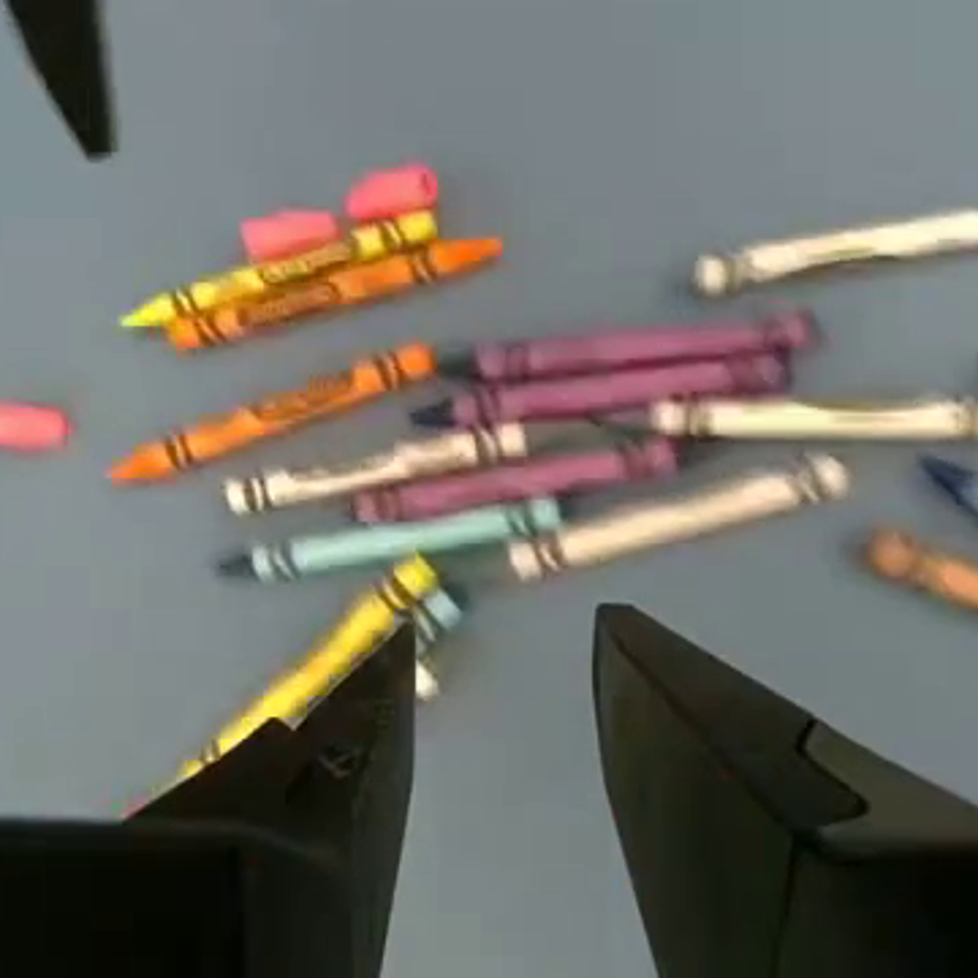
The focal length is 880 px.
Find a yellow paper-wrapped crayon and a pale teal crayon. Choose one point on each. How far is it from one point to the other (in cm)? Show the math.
Yellow paper-wrapped crayon: pixel (403, 232), depth ≈ 23.1 cm
Pale teal crayon: pixel (368, 544), depth ≈ 21.8 cm
Gap across the image ≈ 8.2 cm
Depth gap = 23.1 - 21.8 = 1.3 cm
Distance = sqrt(gap across the image^2 + depth gap^2) = sqrt(8.2^2 + 1.3^2) = 8.3 cm
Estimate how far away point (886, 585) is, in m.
0.20
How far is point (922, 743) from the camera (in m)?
0.19
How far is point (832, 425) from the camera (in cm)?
19.9
